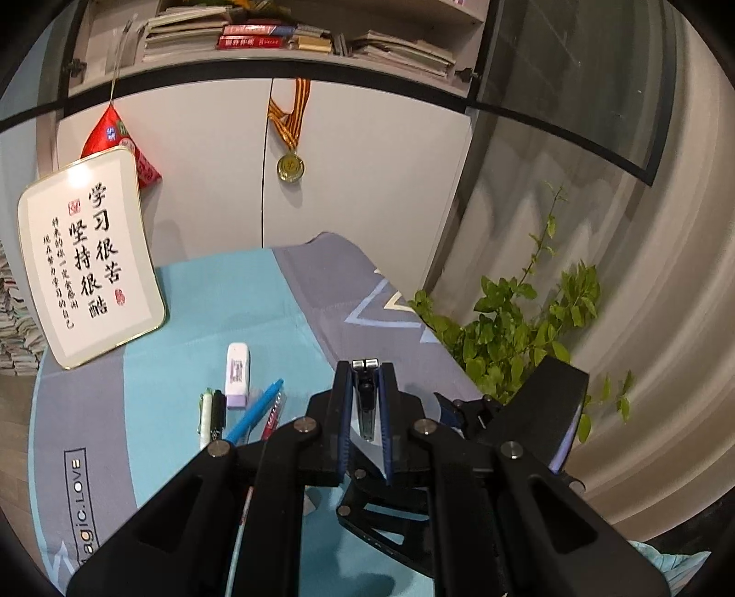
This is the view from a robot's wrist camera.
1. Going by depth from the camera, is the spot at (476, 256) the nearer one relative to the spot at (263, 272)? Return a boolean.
False
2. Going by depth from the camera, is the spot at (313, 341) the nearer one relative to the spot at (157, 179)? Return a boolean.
True
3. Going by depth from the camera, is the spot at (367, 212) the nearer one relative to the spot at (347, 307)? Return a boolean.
False
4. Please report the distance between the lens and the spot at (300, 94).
About 44.3 cm.
